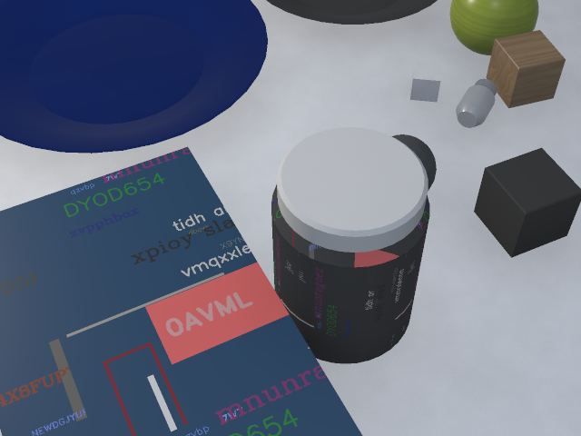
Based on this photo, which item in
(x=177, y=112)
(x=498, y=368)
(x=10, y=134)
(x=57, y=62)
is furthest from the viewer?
(x=57, y=62)

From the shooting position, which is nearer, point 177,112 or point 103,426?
point 103,426

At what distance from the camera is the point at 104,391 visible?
0.380 m

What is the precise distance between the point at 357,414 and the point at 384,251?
101mm

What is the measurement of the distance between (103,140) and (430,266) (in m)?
0.230

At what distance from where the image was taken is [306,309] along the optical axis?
396 millimetres

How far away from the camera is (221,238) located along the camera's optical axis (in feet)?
1.452

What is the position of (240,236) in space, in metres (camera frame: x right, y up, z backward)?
(-0.028, -0.010, -0.443)

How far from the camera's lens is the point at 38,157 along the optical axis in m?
0.537

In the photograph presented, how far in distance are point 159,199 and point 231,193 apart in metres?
0.064

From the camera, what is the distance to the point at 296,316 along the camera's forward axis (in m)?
0.408

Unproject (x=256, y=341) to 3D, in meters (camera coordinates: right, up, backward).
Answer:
(-0.017, -0.062, -0.398)

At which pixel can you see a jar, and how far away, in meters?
(349,240), 0.349 meters

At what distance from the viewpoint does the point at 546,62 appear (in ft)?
1.781

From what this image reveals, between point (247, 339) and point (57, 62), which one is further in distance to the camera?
point (57, 62)

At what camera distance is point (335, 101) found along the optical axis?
1.878ft

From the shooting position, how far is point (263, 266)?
0.474 meters

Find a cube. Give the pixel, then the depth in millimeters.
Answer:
[527,202], 451 millimeters

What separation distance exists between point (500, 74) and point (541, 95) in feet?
0.109
